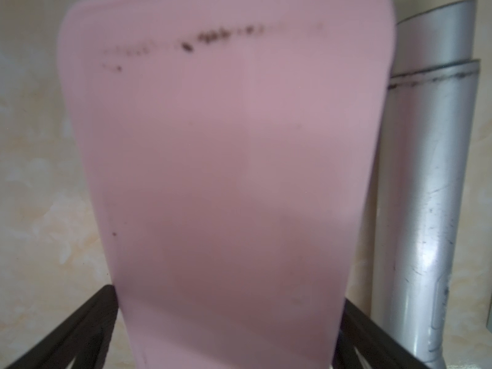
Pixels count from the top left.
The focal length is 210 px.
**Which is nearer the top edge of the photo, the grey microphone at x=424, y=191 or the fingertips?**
The grey microphone at x=424, y=191 is nearer the top of the photo than the fingertips.

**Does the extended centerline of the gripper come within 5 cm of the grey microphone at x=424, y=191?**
no

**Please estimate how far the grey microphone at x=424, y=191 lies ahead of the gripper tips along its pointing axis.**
0.8 in ahead.

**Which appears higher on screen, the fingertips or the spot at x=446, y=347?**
In the image, the fingertips appear higher than the spot at x=446, y=347.

